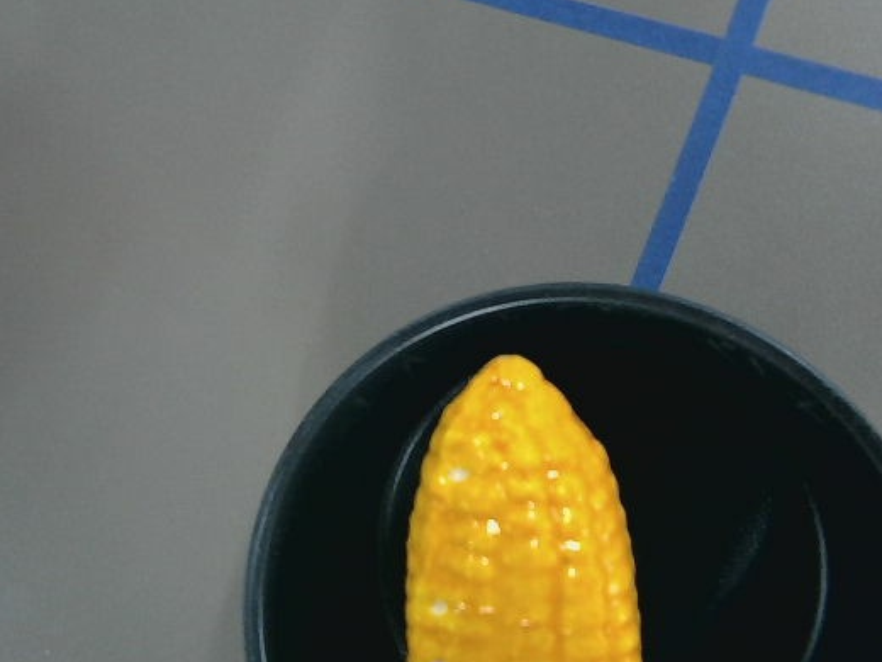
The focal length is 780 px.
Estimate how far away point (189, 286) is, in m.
0.316
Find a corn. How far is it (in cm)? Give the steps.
Location: (521, 571)
Edge pixels: (407, 549), (630, 549)
Apparent size = 630 − 407 = 223 px
Real size ≈ 5.4 cm
Depth = focal length × real size ÷ apparent size = 780 × 5.4 ÷ 223 = 18.9 cm
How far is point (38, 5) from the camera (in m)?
0.340
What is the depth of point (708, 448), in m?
0.261
